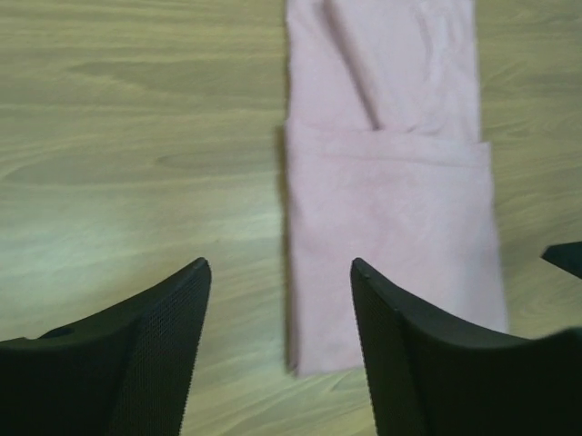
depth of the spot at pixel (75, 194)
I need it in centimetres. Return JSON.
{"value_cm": 24.7}

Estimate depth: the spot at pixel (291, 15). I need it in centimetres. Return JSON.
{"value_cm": 33.2}

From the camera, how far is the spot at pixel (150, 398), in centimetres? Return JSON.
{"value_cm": 9.0}

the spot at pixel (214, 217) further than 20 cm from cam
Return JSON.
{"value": true}

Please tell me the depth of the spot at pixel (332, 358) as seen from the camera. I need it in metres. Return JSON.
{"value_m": 0.308}

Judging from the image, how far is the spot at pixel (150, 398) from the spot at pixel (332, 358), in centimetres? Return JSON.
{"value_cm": 24.0}

